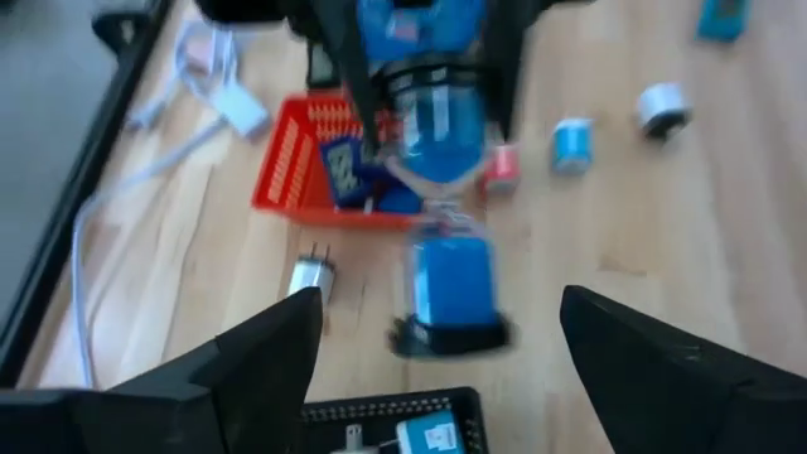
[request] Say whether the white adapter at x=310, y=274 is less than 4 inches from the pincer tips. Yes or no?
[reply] no
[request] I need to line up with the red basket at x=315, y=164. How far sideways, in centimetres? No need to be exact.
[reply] 10 centimetres to the left
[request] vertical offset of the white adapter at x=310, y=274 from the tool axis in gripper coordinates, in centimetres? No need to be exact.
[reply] 9 centimetres down
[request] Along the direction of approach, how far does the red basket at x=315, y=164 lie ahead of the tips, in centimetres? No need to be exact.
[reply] 29 centimetres
